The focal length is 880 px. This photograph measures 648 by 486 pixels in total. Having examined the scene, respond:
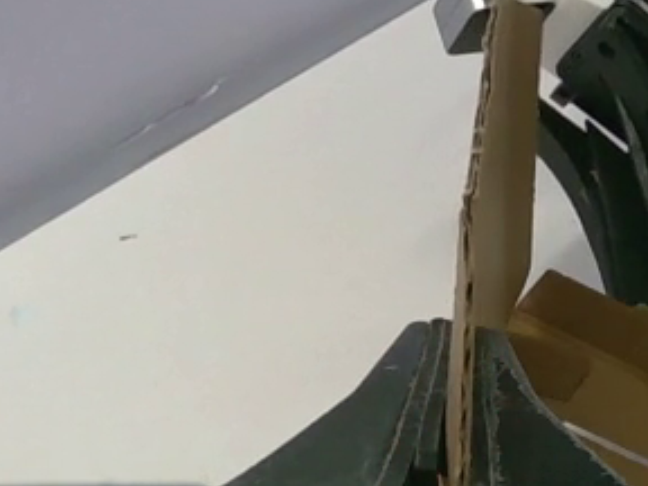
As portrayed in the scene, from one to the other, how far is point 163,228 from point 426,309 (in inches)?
8.52

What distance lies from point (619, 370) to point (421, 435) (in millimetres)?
272

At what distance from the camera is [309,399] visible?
0.473 meters

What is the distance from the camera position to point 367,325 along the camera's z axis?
50.4 cm

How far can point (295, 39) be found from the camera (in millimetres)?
816

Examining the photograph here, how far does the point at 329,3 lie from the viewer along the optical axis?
829 millimetres

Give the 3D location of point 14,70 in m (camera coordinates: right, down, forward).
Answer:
(-0.217, -0.123, 0.680)

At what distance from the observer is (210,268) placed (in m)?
0.584

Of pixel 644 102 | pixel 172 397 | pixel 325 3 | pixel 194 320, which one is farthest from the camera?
pixel 325 3

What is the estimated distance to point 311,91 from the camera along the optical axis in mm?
737

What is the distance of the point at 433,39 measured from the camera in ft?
2.496

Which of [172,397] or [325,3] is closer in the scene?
[172,397]

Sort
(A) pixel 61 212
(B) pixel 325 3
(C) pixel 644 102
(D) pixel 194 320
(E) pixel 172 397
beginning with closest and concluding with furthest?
(C) pixel 644 102, (E) pixel 172 397, (D) pixel 194 320, (A) pixel 61 212, (B) pixel 325 3

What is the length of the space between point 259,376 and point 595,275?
0.640 ft

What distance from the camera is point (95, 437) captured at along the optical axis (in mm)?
494

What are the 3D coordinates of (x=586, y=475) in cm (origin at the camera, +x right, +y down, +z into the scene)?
(2.5, 2.2, 8.2)

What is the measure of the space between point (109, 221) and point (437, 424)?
0.576 metres

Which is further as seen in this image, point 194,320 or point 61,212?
point 61,212

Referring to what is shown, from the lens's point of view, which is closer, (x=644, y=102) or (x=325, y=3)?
(x=644, y=102)

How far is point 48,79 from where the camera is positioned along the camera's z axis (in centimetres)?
69.6

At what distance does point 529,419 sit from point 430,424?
0.038 ft

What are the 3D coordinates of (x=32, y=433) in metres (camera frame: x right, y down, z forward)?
(-0.154, 0.103, 0.511)

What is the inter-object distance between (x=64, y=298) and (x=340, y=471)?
0.537m
